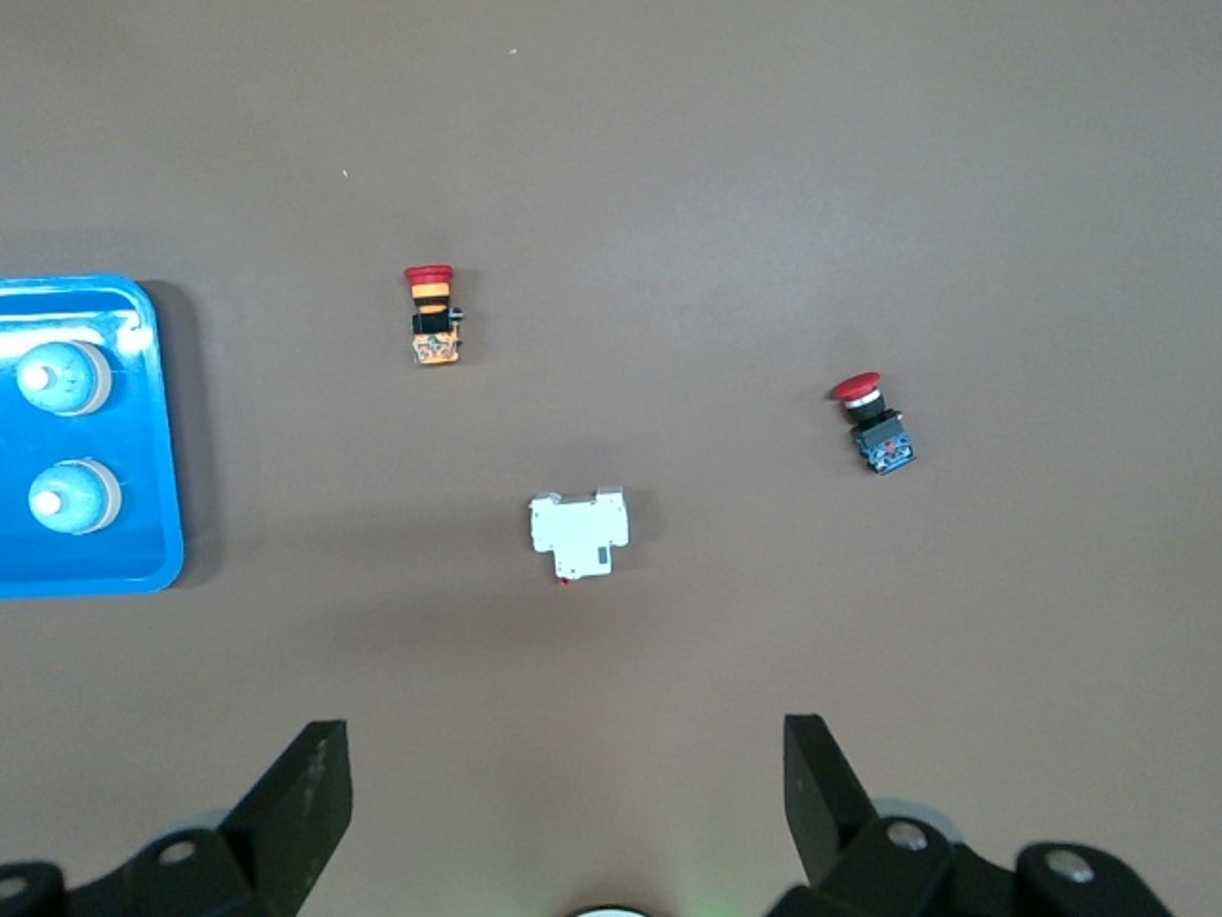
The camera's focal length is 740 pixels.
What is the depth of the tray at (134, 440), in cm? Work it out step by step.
Physical size ≈ 26.6 cm
Edge pixels: (92, 276), (92, 595)
Size in pixels = 595 - 276 = 319 px
Depth = focal length · physical size / size in pixels = 740 · 26.6 / 319 = 61.7 cm
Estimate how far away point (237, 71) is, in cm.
59.1
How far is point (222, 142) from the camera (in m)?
0.599
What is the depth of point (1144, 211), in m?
0.588
